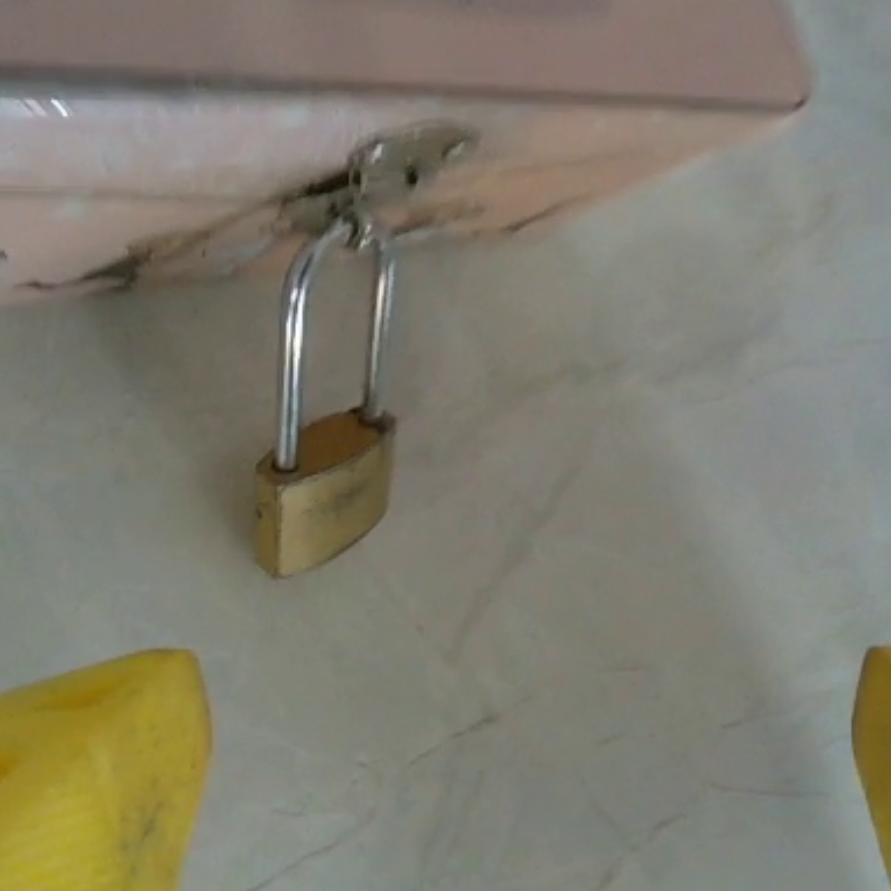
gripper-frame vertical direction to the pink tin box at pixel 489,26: up
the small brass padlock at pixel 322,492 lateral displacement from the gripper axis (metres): left by 0.04
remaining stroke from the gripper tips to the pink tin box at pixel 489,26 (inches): 3
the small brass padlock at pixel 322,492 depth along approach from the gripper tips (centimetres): 7
